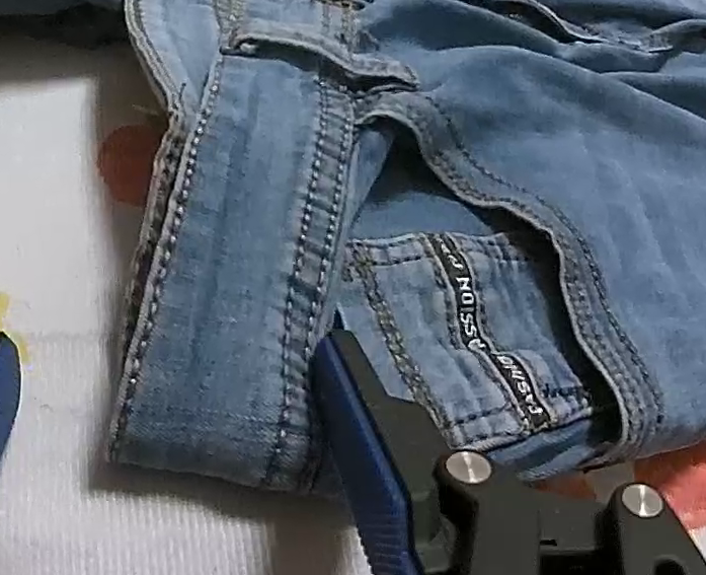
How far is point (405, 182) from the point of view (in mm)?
158

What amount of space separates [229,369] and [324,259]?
29 mm

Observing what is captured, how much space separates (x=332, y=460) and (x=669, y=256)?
122mm

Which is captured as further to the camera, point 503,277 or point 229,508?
point 503,277

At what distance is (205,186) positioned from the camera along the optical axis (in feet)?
0.39

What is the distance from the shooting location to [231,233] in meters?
0.12

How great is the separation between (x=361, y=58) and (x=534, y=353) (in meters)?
0.09

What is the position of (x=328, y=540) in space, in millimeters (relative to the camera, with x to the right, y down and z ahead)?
(-2, 49, 115)

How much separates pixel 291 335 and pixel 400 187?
0.06 m

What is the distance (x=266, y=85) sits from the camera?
0.453 feet

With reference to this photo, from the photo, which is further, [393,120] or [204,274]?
[393,120]

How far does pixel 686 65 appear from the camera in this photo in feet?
0.83

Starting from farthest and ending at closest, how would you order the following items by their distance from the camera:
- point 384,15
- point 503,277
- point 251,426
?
point 384,15 > point 503,277 > point 251,426

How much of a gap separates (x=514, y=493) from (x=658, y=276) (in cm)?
10.8

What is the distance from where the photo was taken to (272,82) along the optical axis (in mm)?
139

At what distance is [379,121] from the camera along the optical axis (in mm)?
152

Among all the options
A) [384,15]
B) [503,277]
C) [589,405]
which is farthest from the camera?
[384,15]

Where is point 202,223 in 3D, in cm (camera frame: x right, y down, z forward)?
(-2.8, -1.2, 11.5)

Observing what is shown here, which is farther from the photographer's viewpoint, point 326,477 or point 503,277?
point 503,277

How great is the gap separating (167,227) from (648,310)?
0.394ft

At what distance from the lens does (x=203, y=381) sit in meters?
0.10

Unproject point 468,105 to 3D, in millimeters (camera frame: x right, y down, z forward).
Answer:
(34, -49, 170)

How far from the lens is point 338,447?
100 millimetres
